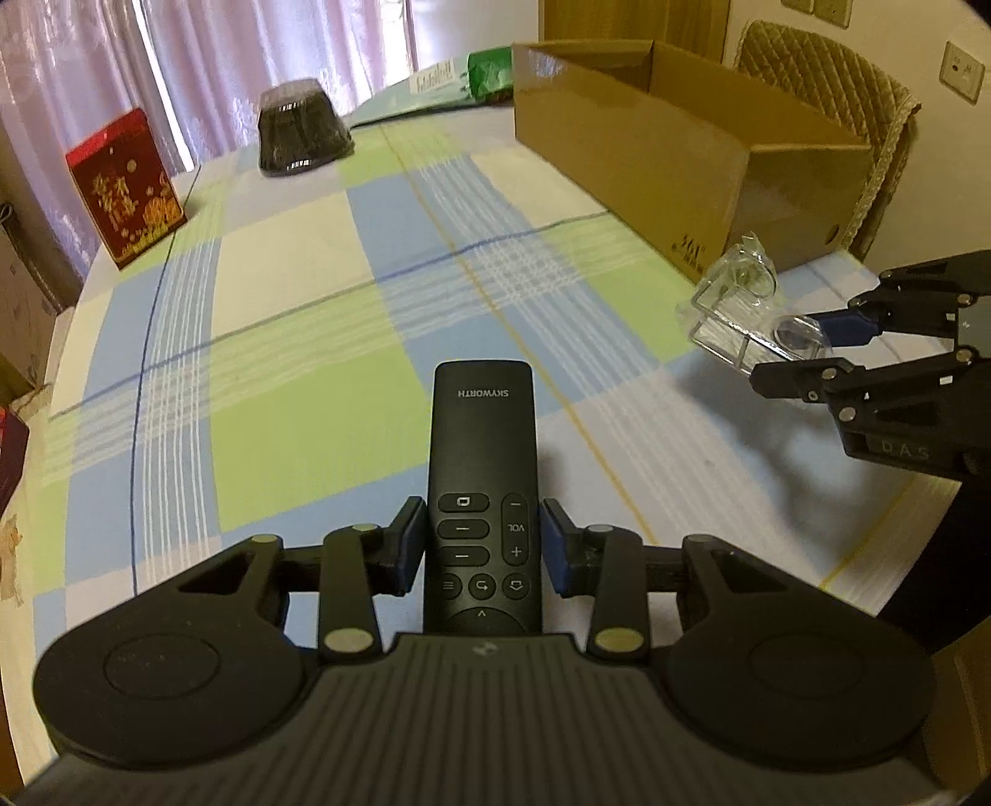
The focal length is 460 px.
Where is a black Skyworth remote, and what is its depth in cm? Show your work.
Position in the image: (482, 459)
Opposite edges: (427, 497), (538, 497)
Span in the image = 538 - 427 = 111 px
Real span ~ 3.7 cm
Depth = focal length * real span / span in the image = 460 * 3.7 / 111 = 15.3 cm
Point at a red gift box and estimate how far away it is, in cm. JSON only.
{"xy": [126, 185], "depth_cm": 35.4}
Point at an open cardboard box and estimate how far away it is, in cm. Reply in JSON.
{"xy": [681, 155], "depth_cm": 27.8}
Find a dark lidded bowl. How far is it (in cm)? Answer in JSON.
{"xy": [304, 126], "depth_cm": 46.1}
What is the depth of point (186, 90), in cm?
96.7
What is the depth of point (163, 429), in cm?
27.4
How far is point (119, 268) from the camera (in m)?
0.398
